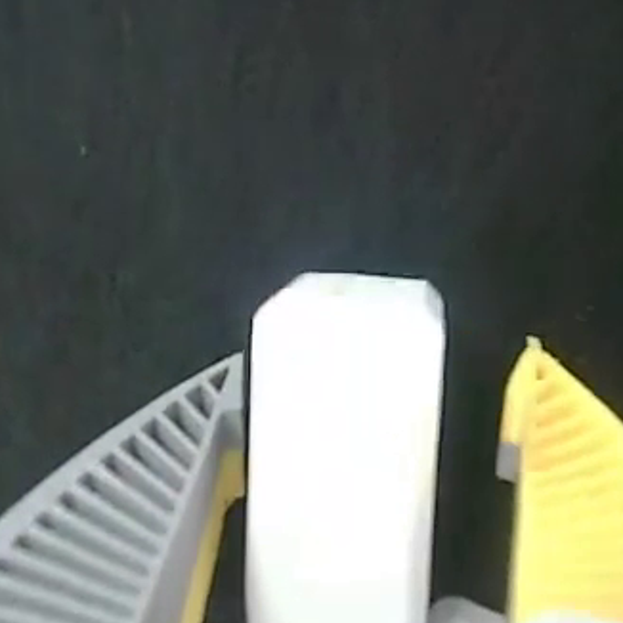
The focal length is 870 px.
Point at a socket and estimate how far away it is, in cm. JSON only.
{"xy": [343, 507], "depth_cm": 9.8}
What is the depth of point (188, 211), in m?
0.135
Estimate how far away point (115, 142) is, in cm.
13.5
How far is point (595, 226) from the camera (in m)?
0.133
